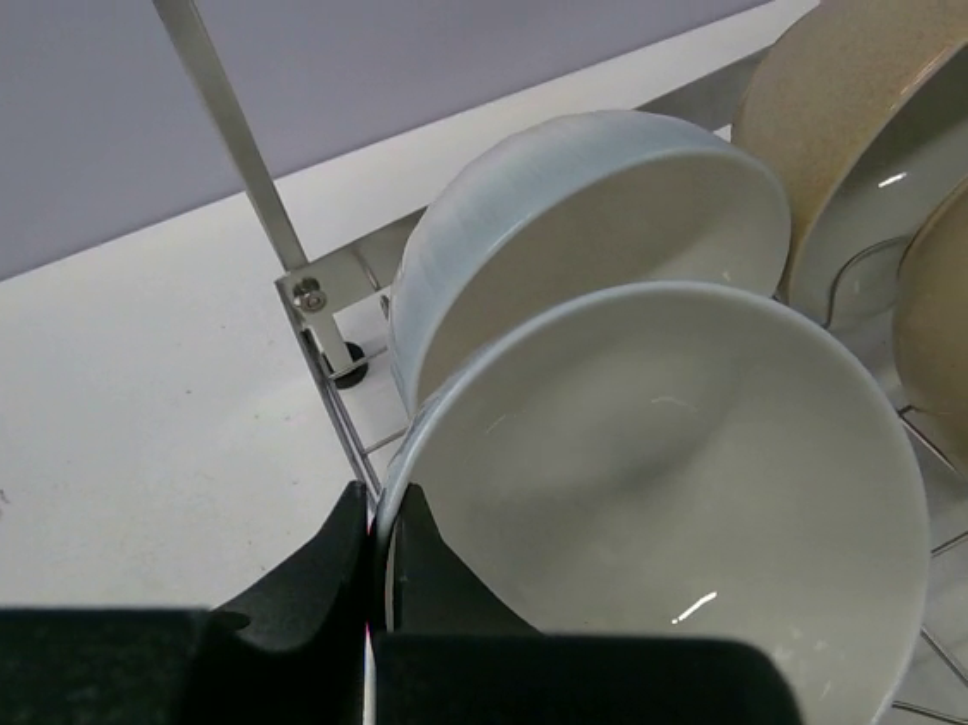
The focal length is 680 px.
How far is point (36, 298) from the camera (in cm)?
39.8
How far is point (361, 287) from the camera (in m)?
0.273
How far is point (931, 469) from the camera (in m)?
0.242
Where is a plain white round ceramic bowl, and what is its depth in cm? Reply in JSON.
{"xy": [667, 456], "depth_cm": 16.3}
